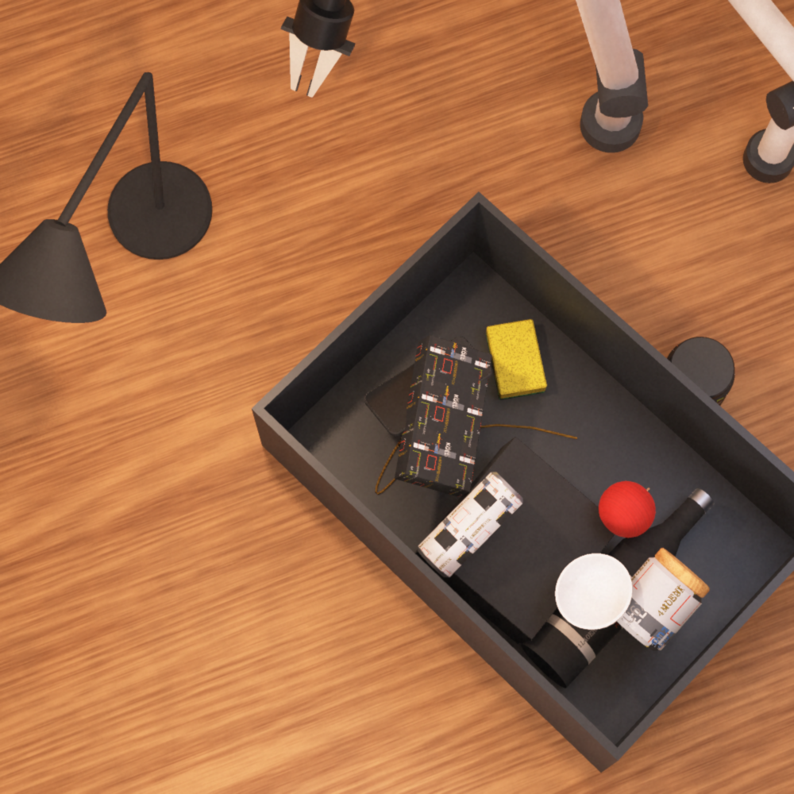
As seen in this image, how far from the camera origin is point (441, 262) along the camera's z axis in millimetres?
2222

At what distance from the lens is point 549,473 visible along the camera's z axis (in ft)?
6.96

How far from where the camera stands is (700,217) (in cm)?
232.7

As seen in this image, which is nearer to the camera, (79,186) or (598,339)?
(79,186)

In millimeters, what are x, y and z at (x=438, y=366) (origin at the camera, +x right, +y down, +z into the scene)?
(52, -38, 2119)

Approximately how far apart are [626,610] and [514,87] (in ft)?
2.56

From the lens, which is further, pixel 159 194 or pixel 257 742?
pixel 159 194

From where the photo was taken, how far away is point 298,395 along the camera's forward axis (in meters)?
2.15

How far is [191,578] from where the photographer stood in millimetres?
2181

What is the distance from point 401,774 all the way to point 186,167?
2.835 feet

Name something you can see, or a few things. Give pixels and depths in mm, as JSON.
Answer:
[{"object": "box", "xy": [443, 417], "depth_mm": 2106}]

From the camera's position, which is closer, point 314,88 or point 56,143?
point 314,88

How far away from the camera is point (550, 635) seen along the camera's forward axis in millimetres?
2085

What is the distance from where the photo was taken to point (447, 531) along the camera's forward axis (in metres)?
2.03

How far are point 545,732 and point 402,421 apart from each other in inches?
16.79

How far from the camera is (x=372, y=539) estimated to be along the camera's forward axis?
211.0 cm

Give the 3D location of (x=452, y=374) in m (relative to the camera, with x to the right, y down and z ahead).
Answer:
(0.070, -0.028, 2.125)

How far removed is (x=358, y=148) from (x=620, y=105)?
1.214 feet
